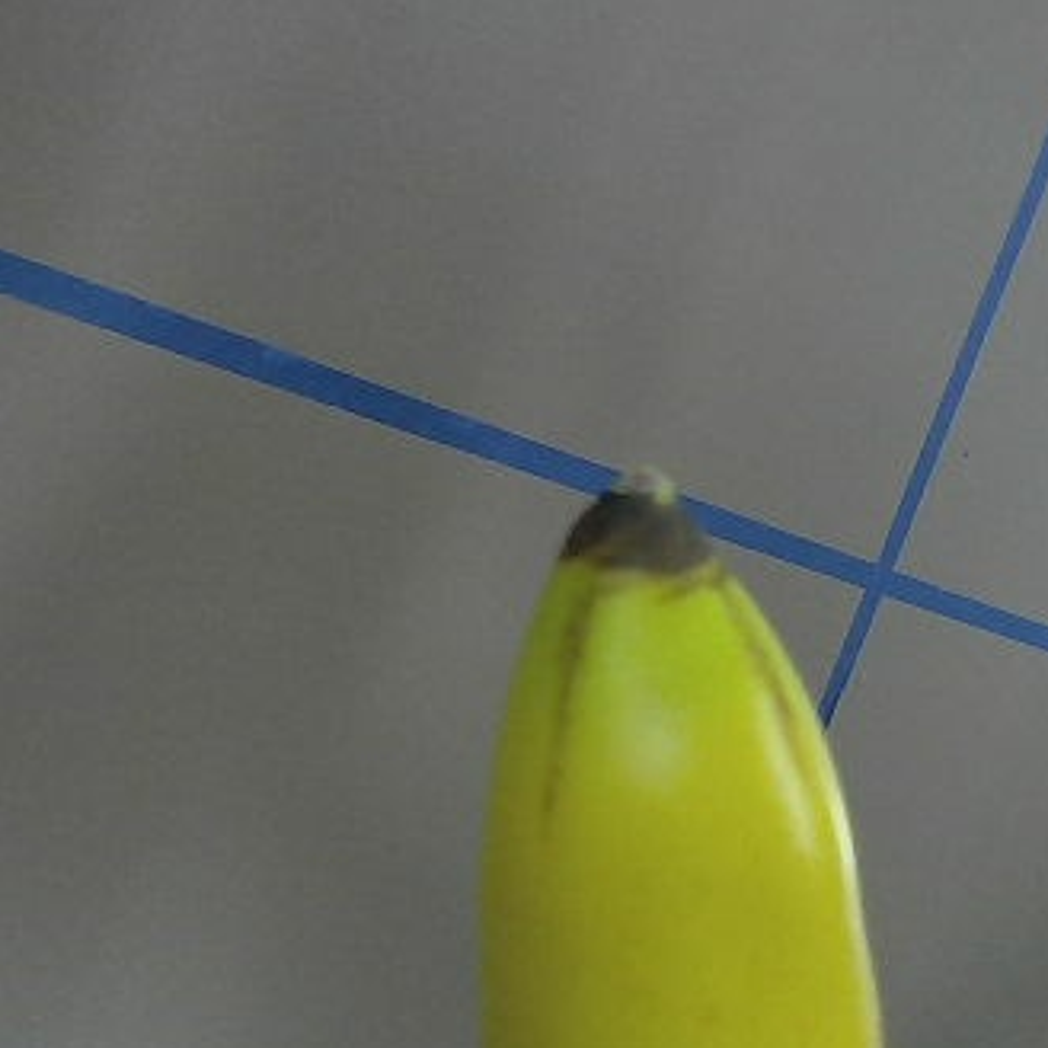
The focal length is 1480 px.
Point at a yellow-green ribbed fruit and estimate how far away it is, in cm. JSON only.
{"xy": [675, 960], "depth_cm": 13.2}
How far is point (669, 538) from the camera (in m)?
0.15
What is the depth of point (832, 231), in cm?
50.6
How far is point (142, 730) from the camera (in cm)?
39.9
